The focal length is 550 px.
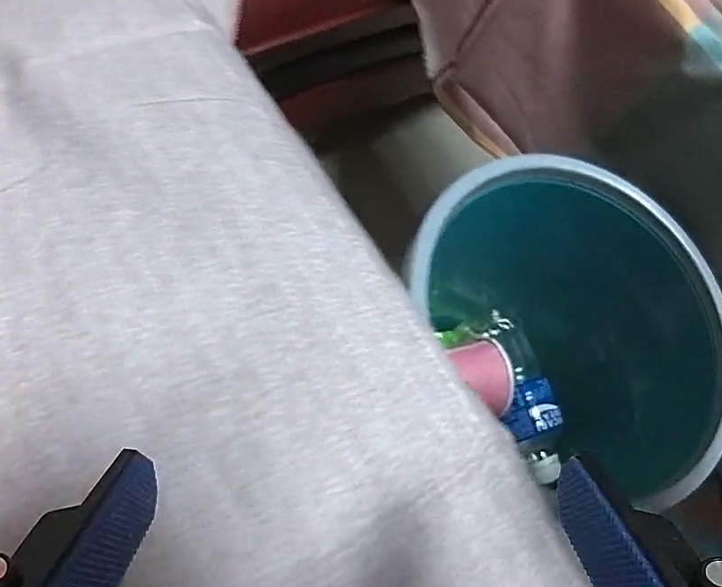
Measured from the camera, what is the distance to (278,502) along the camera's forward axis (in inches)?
6.36

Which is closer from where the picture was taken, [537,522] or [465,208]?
[537,522]

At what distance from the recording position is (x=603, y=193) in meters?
0.356

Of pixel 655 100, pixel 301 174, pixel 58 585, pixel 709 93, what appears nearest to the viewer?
pixel 58 585

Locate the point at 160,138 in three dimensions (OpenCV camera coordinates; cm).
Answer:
(-8.4, -6.6, 21.7)

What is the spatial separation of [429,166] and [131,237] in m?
0.753

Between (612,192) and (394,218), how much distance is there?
1.644 feet

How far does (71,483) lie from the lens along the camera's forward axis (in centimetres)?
14.9

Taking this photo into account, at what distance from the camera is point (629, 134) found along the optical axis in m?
0.369

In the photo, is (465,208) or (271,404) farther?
(465,208)

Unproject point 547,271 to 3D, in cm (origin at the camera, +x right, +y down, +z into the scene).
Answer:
(15.3, -1.8, 43.3)

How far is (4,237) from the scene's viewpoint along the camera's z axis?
0.181 meters

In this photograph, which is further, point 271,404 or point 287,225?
point 287,225

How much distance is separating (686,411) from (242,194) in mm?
318

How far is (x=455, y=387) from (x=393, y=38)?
1.839ft

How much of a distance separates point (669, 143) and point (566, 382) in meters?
0.234

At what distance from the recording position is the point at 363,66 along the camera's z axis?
0.649 m

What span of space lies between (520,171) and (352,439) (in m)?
0.230

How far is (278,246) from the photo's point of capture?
0.204 m

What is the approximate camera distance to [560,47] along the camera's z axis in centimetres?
37.8

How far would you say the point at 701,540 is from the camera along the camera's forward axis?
446mm

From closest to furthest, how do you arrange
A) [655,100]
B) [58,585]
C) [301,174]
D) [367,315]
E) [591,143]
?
[58,585], [367,315], [301,174], [655,100], [591,143]

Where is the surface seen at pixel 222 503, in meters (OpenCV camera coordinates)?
(-0.043, 0.064, 0.158)
